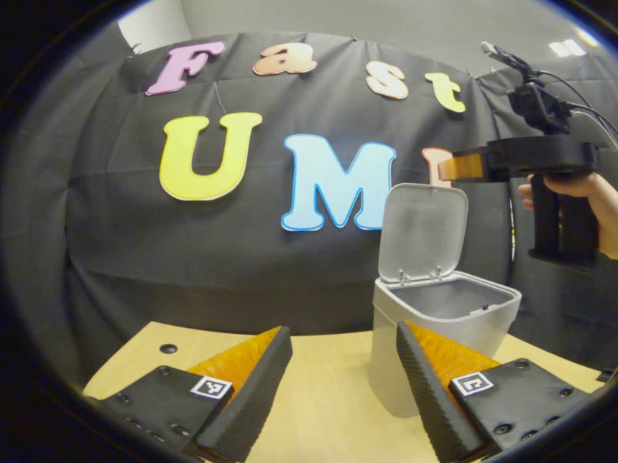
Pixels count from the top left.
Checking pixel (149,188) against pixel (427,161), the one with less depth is pixel (149,188).
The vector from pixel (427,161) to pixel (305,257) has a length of sixty-six centimetres.
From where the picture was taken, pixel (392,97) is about seventy-eight centimetres away.
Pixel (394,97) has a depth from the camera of seventy-eight centimetres.
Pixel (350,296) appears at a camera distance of seventy-two centimetres.
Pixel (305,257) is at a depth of seventy centimetres.
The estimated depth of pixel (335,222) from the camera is seventy-three centimetres.
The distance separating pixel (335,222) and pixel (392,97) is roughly sixty-seven centimetres.
